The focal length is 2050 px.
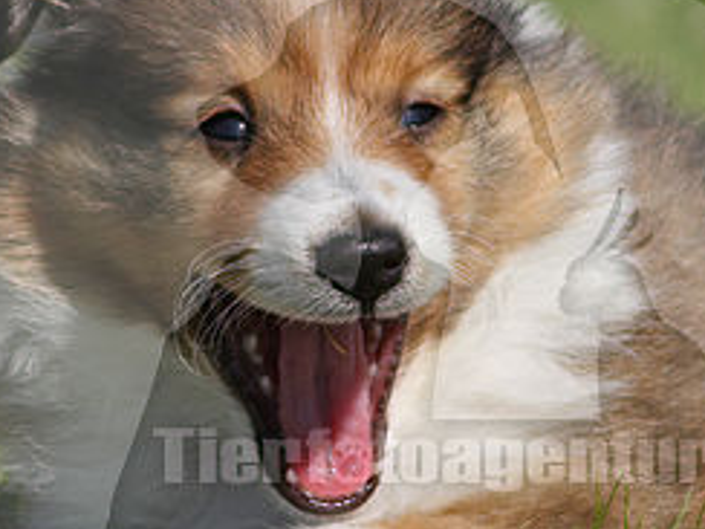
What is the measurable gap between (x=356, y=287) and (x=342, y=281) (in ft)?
0.07

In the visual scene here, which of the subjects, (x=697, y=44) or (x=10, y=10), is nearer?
(x=10, y=10)

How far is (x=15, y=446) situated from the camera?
3.15 metres

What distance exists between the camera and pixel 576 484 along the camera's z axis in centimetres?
292

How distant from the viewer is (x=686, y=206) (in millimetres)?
3179

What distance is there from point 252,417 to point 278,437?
58 mm

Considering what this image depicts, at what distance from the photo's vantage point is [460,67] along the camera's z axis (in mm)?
2848

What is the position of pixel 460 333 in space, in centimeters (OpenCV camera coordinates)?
(15, 10, 291)

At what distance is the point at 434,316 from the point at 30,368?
2.04ft

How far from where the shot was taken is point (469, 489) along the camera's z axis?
9.55ft

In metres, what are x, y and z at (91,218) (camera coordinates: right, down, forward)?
(-0.37, -0.07, 2.91)

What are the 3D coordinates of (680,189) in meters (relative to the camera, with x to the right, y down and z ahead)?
(0.51, -0.12, 3.19)

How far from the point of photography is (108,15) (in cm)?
291

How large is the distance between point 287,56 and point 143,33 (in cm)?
24

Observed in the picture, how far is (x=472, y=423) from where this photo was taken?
2.92m

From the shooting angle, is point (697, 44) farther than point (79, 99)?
Yes

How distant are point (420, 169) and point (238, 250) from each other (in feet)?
0.91

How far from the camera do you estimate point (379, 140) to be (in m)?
2.77

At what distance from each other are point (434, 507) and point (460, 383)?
0.59 ft

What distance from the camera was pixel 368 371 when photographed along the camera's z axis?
2864 millimetres
